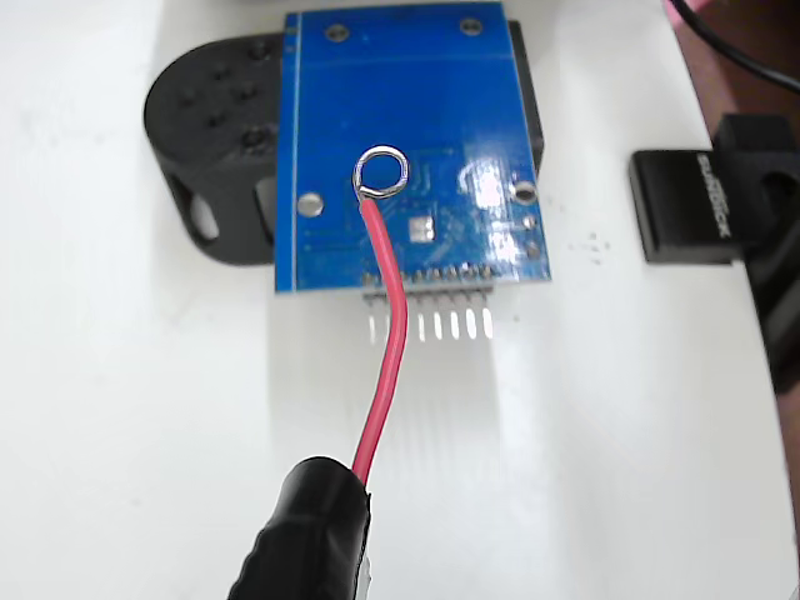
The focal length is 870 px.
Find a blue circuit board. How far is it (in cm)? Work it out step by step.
Position in the image: (406, 78)
Edge pixels: (279, 152), (527, 141)
Size in pixels = √((527 - 279)² + (152 - 141)²) = 248 px
True size ≈ 8.6 cm
Distance = focal length · true size / size in pixels = 870 · 8.6 / 248 = 30.2 cm
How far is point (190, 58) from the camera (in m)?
0.321
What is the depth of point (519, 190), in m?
0.285
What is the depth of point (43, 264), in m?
0.365
